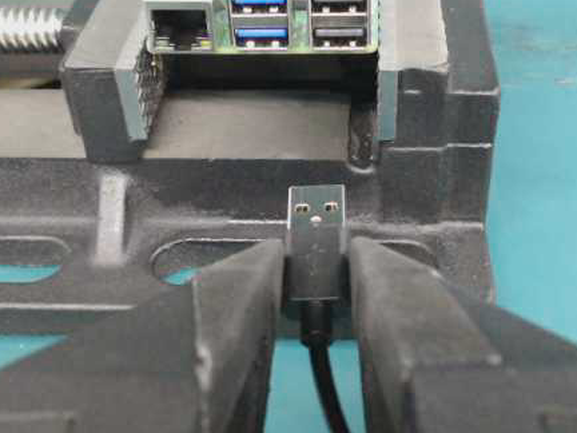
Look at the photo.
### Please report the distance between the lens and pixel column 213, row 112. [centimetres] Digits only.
23.4

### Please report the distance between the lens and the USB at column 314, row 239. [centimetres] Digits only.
16.5

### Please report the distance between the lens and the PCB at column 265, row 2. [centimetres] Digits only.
19.7

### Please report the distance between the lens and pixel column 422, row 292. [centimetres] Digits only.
11.2

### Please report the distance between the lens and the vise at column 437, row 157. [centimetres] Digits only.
21.2

